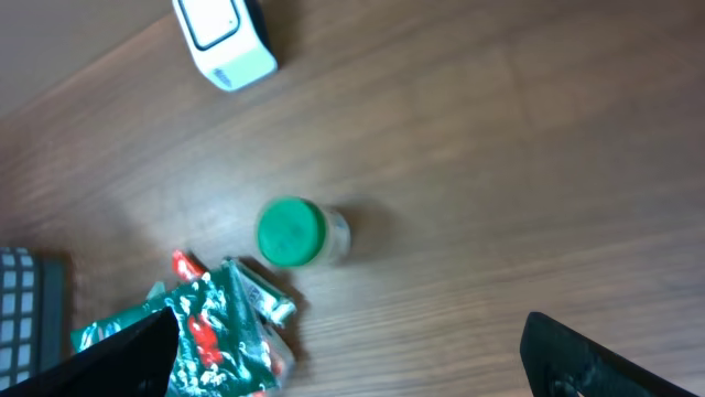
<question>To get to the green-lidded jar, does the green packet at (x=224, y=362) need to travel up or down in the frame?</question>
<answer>up</answer>
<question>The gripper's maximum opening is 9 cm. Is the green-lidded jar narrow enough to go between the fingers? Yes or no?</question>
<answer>Yes.</answer>
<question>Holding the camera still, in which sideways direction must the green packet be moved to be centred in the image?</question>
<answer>right</answer>
